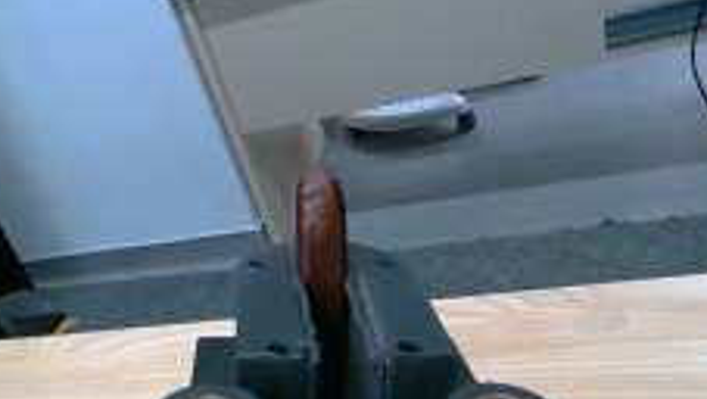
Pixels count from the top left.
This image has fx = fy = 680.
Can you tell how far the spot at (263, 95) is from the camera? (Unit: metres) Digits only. 1.49
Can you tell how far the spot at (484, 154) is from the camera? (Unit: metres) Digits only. 1.83
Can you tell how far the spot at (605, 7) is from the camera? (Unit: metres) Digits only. 1.28
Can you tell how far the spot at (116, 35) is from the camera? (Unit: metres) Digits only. 1.46
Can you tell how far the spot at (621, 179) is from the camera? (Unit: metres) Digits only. 1.57
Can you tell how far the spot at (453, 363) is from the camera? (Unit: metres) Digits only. 0.08
